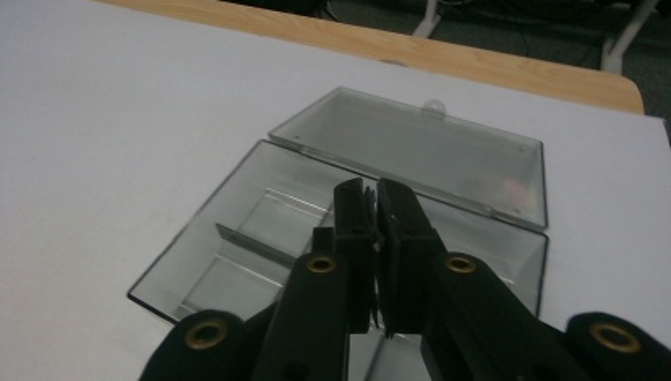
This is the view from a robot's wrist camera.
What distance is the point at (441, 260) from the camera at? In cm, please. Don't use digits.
seven centimetres
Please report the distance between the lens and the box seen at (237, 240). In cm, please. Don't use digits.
twenty-three centimetres
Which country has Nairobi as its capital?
Kenya
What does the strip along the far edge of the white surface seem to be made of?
It seems to be made of light-coloured wood.
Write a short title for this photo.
Gripper over an open case
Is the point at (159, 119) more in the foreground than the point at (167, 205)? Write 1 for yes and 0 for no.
0
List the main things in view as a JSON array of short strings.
["black robot gripper", "open clear compartment box", "white table surface", "wooden edge", "grey metal legs"]
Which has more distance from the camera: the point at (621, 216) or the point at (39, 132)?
the point at (39, 132)
